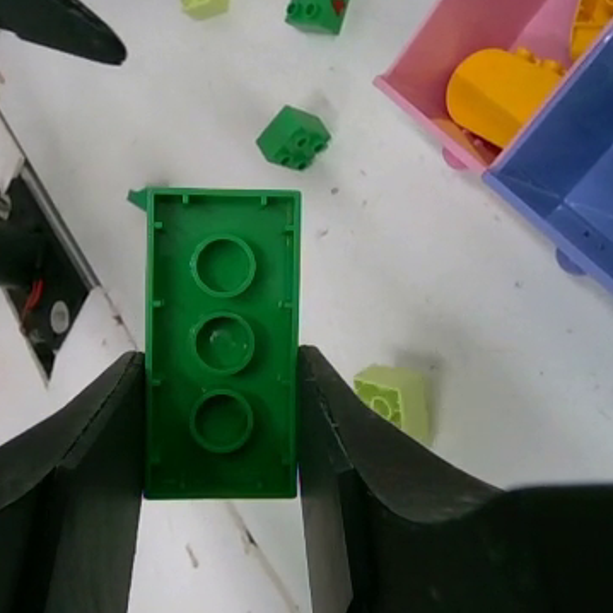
[request] To grasp the green brick at x=222, y=263, what opening width is needed? Report lengths in millimeters. Number only.
[reply] 30
[request] Length of the green brick at x=222, y=263? Report lengths in millimeters. Number only.
[reply] 62
